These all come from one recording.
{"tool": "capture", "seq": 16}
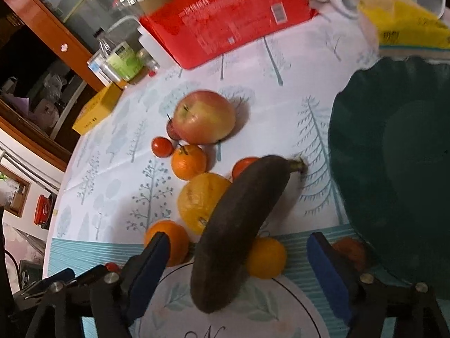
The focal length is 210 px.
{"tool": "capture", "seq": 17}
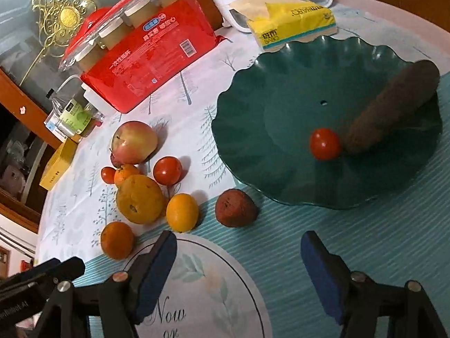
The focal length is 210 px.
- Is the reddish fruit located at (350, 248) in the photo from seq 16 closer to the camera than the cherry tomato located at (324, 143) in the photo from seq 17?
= Yes.
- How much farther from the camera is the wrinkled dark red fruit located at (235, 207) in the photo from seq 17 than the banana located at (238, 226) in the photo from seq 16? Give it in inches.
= 1.1
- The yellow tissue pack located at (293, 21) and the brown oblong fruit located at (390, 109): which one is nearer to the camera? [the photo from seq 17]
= brown oblong fruit
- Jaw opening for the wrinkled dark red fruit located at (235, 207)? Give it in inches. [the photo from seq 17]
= 1.4
